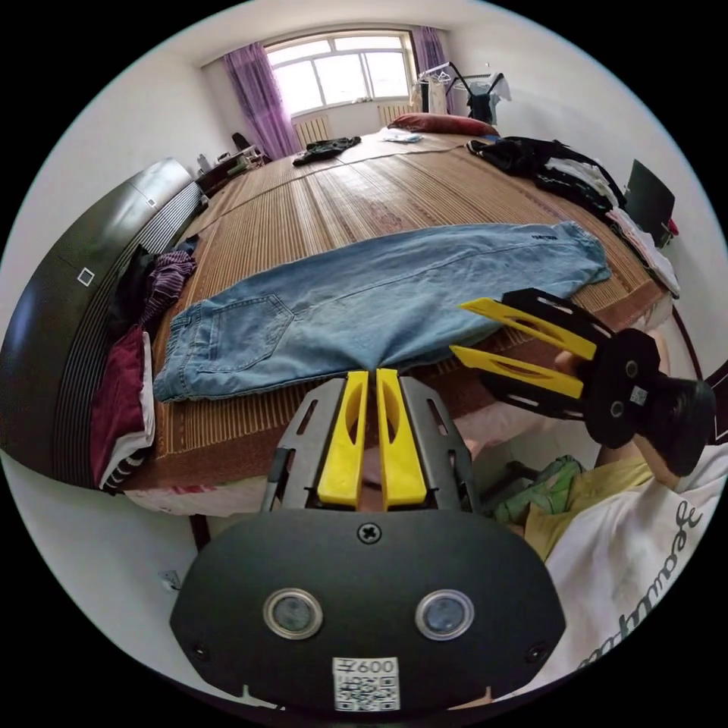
The surface at <305, 293> is at a depth of 53 centimeters.
When the surface at <243, 230> and the surface at <256, 470> are compared by distance to the camera, the closer is the surface at <256, 470>.
The image puts the surface at <540, 266> at a depth of 48 centimeters.
